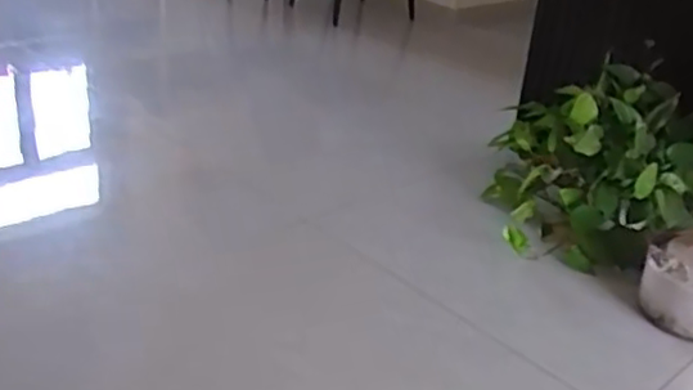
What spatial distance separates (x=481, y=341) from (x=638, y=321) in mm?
316

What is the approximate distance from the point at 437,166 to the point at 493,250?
1.805 ft

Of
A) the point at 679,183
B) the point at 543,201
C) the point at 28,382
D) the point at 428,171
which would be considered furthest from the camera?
the point at 428,171

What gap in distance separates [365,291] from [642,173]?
2.016ft

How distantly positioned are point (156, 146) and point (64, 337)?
0.580 meters

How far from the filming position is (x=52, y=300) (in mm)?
1570

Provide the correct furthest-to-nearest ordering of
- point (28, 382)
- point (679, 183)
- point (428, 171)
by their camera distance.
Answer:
1. point (428, 171)
2. point (679, 183)
3. point (28, 382)

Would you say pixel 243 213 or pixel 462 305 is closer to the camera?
pixel 462 305

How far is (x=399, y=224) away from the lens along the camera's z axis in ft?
5.639

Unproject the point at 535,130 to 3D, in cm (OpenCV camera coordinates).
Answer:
(44.9, -15.3, 182.9)

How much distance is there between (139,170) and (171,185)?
10.0 centimetres

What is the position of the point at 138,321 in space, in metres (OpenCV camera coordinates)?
(-0.401, 0.242, 1.525)

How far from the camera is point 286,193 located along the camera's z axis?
6.271 feet

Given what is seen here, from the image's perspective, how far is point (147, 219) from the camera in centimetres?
198.6

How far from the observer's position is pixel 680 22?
1.743m

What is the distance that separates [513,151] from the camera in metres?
1.951

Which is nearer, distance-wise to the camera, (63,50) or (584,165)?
(584,165)

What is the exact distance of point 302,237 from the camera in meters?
1.674

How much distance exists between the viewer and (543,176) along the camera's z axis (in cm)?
170.7

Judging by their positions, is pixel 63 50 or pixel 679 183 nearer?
pixel 679 183

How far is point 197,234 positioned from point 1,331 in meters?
0.566

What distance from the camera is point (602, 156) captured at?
1665 millimetres

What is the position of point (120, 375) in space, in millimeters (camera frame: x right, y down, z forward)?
(-412, 327, 1448)
